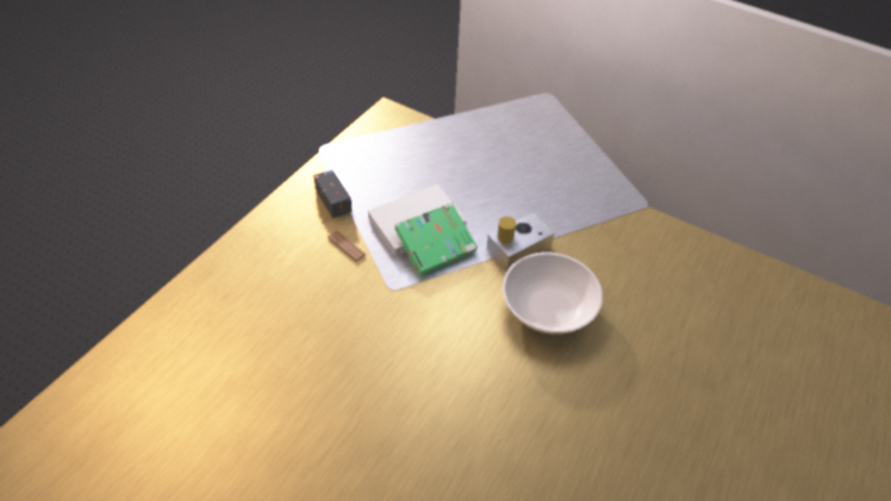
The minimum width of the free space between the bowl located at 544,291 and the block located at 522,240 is 0.018 m.
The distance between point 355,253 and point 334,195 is 0.107 m.
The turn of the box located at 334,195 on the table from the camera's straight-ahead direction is 31 deg.
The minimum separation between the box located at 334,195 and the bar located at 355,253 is 0.028 m.
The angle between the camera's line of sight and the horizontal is 48 deg.
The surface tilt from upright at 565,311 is 89 deg.
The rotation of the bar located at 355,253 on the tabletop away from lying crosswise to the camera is 45 deg.
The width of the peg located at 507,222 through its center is 0.026 m.
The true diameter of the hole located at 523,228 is 0.026 m.
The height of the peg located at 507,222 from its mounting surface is 0.032 m.
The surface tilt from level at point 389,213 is 0 deg.
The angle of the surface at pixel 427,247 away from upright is 71 deg.
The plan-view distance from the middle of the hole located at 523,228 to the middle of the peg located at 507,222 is 0.035 m.
